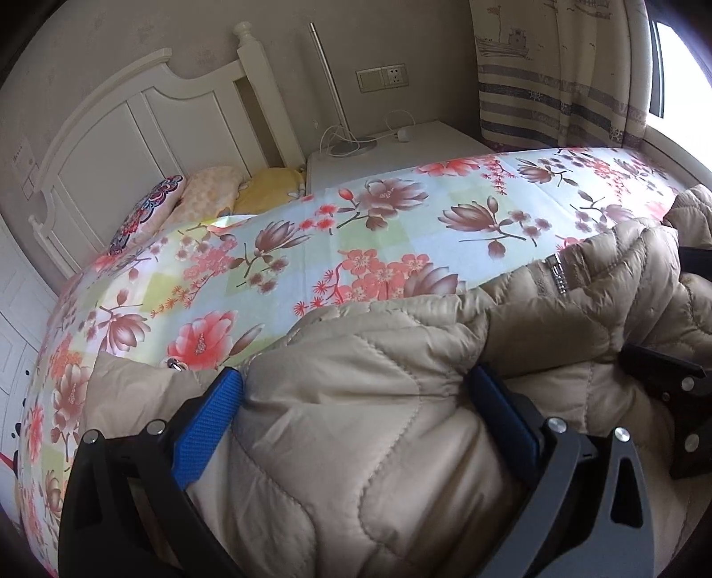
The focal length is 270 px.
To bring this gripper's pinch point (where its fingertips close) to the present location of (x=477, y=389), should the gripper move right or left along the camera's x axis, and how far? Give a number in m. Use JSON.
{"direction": "right", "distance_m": 0.053}

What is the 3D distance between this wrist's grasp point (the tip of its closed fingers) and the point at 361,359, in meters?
0.018

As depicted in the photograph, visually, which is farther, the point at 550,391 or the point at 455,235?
the point at 455,235

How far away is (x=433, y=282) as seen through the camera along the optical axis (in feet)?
0.598

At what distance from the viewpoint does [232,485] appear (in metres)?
0.087

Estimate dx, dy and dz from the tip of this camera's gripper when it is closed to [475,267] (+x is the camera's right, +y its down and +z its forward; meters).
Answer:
(0.086, -0.053, 0.051)

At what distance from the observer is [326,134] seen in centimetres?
83.2

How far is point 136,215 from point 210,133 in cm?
37.3

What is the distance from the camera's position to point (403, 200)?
0.255 meters

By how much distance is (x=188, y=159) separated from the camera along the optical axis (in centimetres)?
76.6

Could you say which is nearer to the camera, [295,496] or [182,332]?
[295,496]

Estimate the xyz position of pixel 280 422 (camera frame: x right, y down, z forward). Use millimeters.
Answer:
(-30, 53, 102)

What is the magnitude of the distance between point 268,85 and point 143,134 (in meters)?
0.491

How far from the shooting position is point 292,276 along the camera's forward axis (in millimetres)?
223

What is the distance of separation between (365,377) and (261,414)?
1.87 inches

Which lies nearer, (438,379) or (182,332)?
(438,379)

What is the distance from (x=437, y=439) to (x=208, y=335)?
7.52 inches

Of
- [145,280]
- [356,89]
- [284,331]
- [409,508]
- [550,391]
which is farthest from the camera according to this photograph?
[356,89]

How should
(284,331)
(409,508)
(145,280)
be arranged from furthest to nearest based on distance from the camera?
(145,280), (284,331), (409,508)

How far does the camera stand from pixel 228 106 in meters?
0.680

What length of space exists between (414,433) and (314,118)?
0.959 meters

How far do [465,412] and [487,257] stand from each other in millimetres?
123

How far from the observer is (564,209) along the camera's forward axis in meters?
0.195

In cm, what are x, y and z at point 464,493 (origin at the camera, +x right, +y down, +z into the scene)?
(4.1, 7.3, 7.5)

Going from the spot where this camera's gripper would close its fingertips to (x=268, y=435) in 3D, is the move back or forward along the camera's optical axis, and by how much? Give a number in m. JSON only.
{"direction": "back", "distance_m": 0.032}

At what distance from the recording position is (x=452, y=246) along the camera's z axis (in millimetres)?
200

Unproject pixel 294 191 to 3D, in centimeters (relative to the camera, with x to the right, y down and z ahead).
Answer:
(-16.4, -27.9, 70.8)
